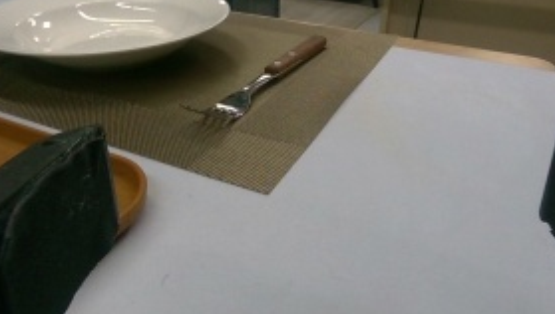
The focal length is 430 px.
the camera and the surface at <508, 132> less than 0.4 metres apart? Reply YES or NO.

YES

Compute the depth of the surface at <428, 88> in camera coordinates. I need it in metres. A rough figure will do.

About 0.34 metres

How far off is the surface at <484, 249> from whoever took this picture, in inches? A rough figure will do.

About 8 inches

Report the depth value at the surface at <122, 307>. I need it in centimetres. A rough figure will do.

About 17 centimetres

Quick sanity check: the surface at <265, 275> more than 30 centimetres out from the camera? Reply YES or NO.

NO

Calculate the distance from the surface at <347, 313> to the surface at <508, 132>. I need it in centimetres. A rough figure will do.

About 19 centimetres

